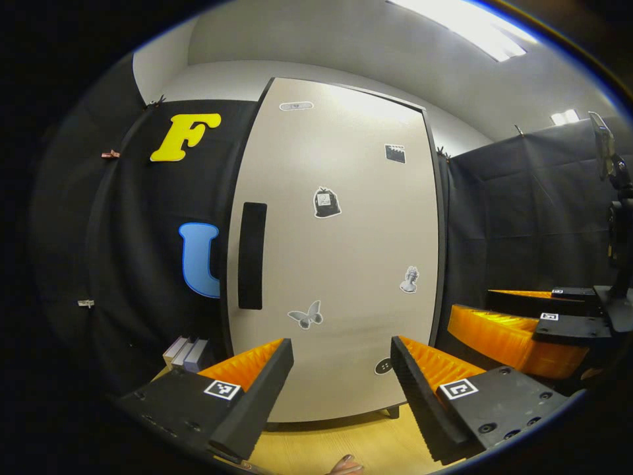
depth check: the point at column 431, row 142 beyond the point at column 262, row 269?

yep

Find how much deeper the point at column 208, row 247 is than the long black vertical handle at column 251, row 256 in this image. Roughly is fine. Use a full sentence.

The difference in camera distance, the point at column 208, row 247 minus the long black vertical handle at column 251, row 256, is 42 cm.

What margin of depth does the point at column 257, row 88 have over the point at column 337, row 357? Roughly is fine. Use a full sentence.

Compared with the point at column 337, row 357, the point at column 257, row 88 is farther from the lens by 61 cm.

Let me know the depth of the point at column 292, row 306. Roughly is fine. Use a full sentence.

Along the camera's viewing axis, the point at column 292, row 306 is 30 cm out.

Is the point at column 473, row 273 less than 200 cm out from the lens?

yep

